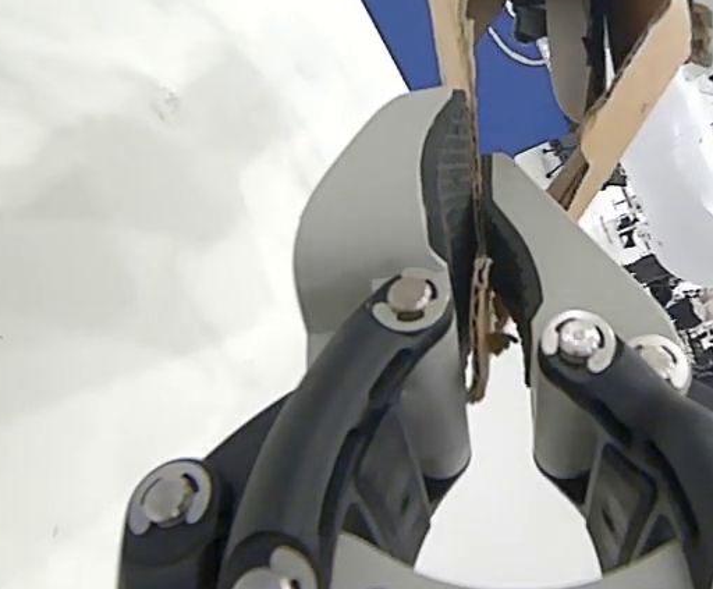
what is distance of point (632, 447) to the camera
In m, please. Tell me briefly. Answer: The distance between the lens and point (632, 447) is 0.078m.
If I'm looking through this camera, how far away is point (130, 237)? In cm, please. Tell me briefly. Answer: The range from the camera to point (130, 237) is 31.0cm.
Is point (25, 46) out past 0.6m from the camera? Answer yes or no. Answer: No.
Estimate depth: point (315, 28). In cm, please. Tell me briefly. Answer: Point (315, 28) appears at a camera distance of 55.7cm.
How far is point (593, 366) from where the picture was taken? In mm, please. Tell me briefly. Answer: From where the picture was taken, point (593, 366) is about 85mm away.
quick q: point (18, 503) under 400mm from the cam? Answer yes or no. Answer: Yes.
